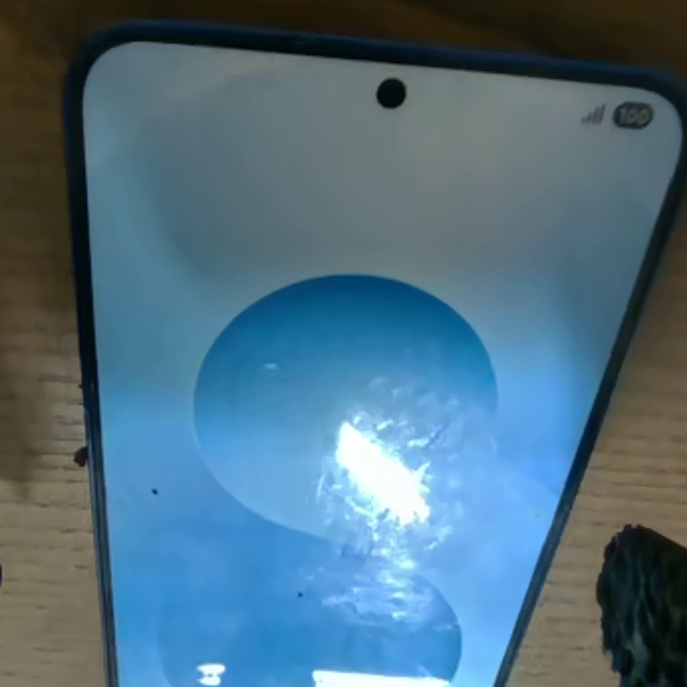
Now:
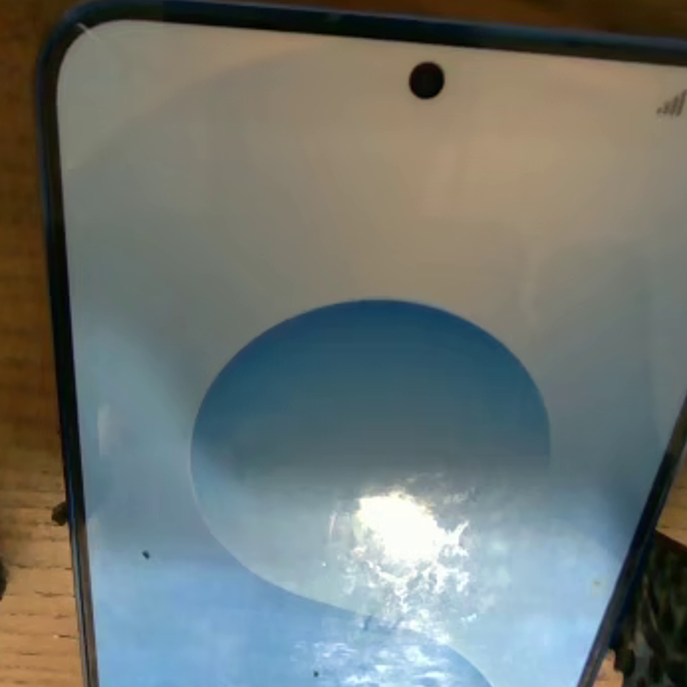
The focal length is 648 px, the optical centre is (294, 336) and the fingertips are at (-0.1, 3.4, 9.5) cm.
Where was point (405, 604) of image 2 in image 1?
[376, 534]
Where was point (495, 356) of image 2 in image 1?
[450, 320]
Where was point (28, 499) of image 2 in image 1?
[49, 446]
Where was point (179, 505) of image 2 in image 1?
[179, 449]
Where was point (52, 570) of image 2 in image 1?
[69, 509]
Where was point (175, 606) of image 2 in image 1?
[179, 535]
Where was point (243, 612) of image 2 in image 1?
[237, 542]
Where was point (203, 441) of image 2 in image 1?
[203, 393]
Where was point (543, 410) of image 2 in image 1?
[489, 367]
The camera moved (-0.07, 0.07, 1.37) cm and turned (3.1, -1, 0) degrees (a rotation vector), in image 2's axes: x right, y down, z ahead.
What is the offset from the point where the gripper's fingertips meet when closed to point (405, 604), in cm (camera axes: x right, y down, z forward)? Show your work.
Same point in image 1: (376, 534)
Lens distortion: small
With the camera's turn undone = (376, 534) rotated by (-3.1, 1, 0) degrees = (389, 574)
Disparity in y = 574 − 604 = -30 px
Pixels from centre = 574 − 336 = 238 px
Depth = (focal length × move down − pixels from centre × move ahead) ÷ disparity = (648 × 0.07 − 238 × 1.37) ÷ (-30) = (45.36 − 326.06) ÷ (-30) = -280.7 ÷ (-30) = 9.4 cm
Right of the camera = (x − centre x) × depth ÷ focal length = (405 − 294) × 9.4 ÷ 648 = 1.6 cm
Down from the camera = (y − centre y) × depth ÷ focal length = (604 − 336) × 9.4 ÷ 648 = 3.9 cm
From the fingertips = (right, down, depth) − fingertips = (1.6, 3.9, 9.4) − (-0.1, 3.4, 9.5) = (1.7, 0.5, -0.1) cm
If I closed now, would that point be between the fingertips? yes
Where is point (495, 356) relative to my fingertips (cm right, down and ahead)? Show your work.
Same point in image 1: (450, 320)
Lens distortion: small
With the camera's turn undone = (450, 320) rotated by (-3.1, 1, 0) degrees = (462, 355)
Disparity in x = 462 − 495 = -33 px
Pixels from centre = 462 − 294 = 168 px
Depth = (focal length × move right − pixels from centre × move ahead) ÷ disparity = (648 × (-0.07) − 168 × 1.37) ÷ (-33) = (-45.36 − 230.16) ÷ (-33) = -275.52 ÷ (-33) = 8.3 cm
Right of the camera = (x − centre x) × depth ÷ focal length = (495 − 294) × 8.3 ÷ 648 = 2.6 cm
Down from the camera = (y − centre y) × depth ÷ focal length = (356 − 336) × 8.3 ÷ 648 = 0.3 cm
From the fingertips = (right, down, depth) − fingertips = (2.6, 0.3, 8.3) − (-0.1, 3.4, 9.5) = (2.7, -3.1, -1.2) cm
If I closed now, would that point be between the fingertips? no
